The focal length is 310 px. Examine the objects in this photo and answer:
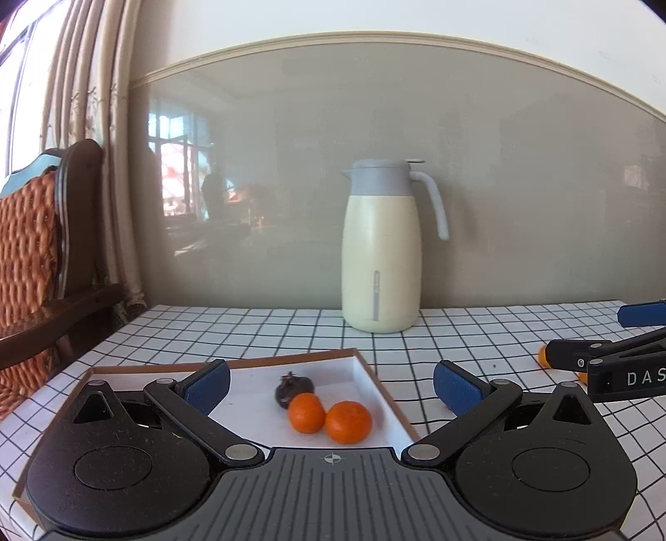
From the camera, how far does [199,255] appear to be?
2.074 ft

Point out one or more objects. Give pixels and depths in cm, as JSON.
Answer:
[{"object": "dark fruit", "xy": [294, 389], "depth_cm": 30.7}, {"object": "tray", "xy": [387, 405], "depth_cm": 26.1}]

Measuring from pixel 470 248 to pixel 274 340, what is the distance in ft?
1.36

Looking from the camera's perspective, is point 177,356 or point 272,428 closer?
point 272,428

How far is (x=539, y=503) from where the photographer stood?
37 mm

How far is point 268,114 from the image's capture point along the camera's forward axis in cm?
54.1

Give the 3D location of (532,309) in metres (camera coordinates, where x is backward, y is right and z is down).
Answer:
(-0.540, 0.409, 0.046)

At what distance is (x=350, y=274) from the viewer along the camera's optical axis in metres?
0.49

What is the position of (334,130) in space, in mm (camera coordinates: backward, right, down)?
(-541, 4, -299)

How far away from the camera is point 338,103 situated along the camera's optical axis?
525 mm

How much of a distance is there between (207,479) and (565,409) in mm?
100

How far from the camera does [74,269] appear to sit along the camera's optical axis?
478 mm

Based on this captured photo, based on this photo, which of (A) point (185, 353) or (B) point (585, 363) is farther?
(A) point (185, 353)

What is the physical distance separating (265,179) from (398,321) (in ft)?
1.21

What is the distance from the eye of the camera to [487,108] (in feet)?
1.62

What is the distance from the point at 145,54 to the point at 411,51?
2.130 feet

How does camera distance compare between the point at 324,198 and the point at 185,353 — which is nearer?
the point at 185,353

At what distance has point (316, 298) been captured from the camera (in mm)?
632
